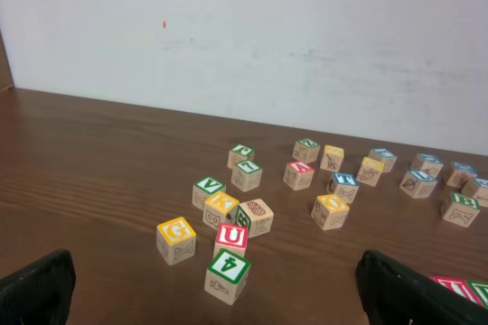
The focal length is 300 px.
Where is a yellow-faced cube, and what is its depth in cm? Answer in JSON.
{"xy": [372, 166], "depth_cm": 43.8}
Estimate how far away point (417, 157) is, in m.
0.491
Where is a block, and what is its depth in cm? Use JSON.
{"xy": [176, 234], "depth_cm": 28.8}
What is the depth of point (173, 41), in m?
0.565
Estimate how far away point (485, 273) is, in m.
0.320
